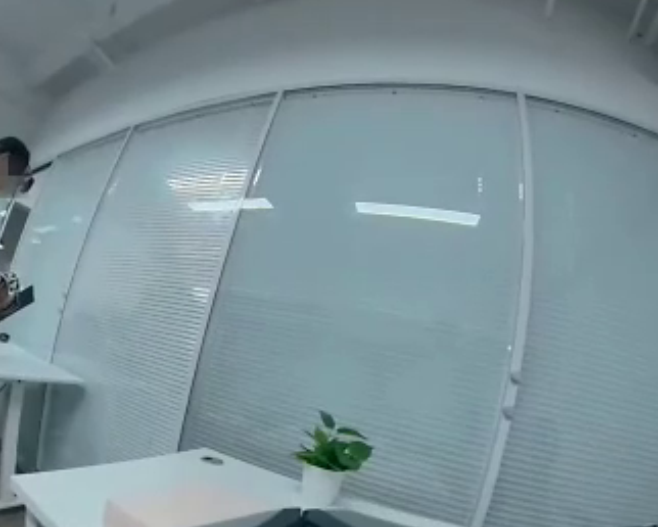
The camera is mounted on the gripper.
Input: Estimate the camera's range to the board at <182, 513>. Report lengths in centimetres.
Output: 28.2
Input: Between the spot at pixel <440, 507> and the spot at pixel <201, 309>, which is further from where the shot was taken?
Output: spot at pixel <201, 309>
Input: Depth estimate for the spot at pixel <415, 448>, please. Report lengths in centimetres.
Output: 82.0
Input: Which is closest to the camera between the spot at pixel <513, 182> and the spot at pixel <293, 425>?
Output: spot at pixel <293, 425>
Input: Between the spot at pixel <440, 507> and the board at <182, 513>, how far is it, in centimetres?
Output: 81.6
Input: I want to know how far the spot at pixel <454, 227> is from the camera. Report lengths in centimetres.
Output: 111.4
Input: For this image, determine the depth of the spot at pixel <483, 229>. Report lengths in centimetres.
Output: 108.8
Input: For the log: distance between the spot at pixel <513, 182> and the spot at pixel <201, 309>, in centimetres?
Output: 132.9
